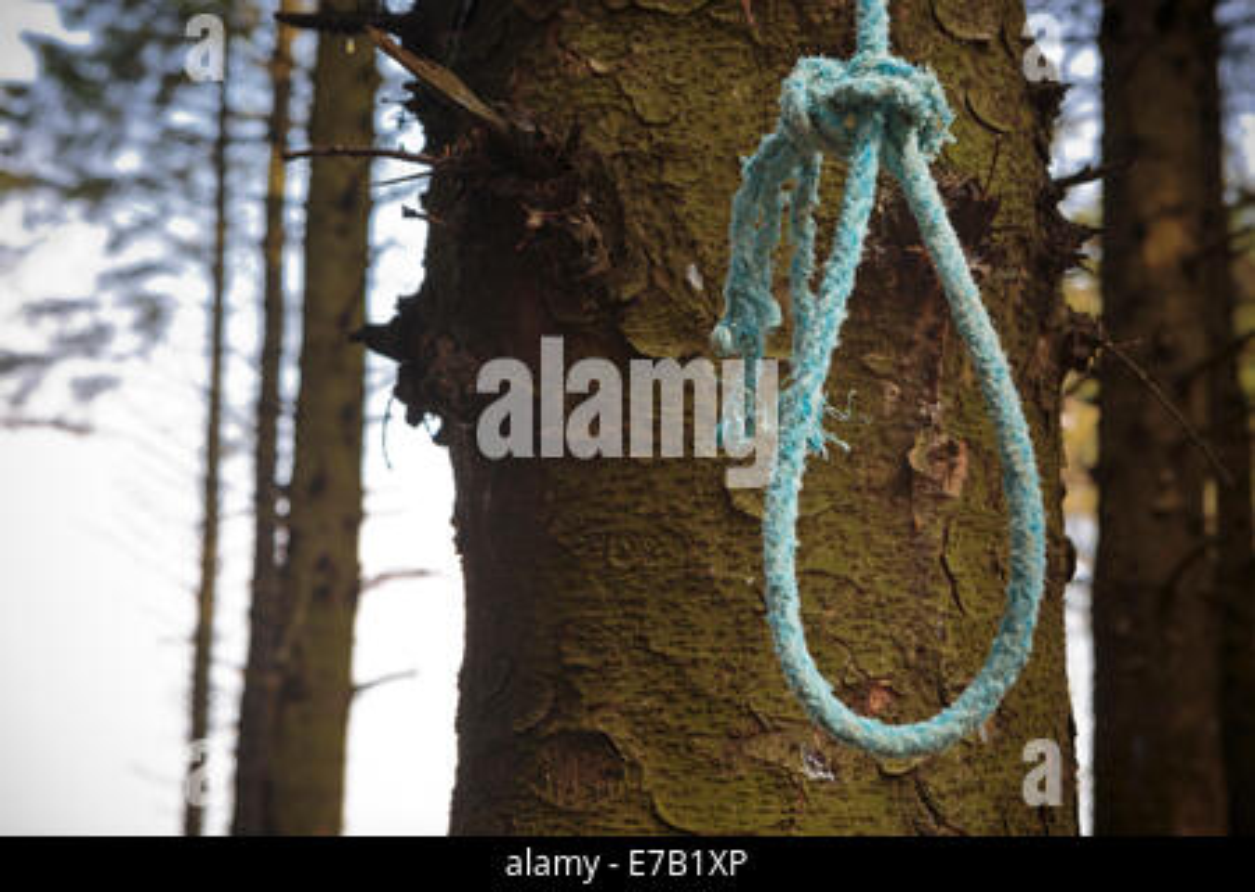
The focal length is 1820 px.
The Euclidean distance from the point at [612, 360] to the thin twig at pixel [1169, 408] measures 355 mm.
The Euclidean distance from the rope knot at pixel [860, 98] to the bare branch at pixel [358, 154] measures 283 mm.
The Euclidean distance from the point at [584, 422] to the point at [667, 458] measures 50 mm.
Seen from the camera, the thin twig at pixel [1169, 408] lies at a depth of 1082 mm.
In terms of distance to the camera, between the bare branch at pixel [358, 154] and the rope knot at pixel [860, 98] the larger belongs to the bare branch.
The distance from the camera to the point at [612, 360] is 953 mm.
